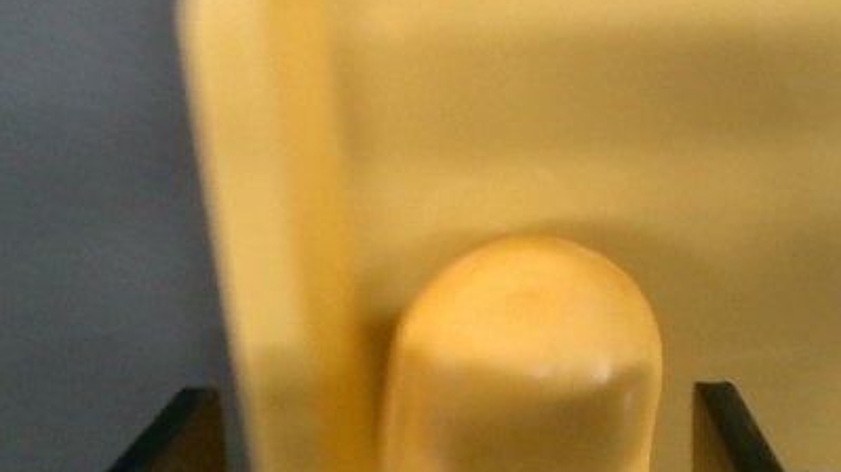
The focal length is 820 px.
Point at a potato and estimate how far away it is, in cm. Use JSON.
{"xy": [521, 439], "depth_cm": 17.1}
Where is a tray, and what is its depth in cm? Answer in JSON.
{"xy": [780, 102], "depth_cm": 20.7}
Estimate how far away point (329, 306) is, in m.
0.18
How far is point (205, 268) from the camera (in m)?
0.20
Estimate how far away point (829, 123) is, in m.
0.21
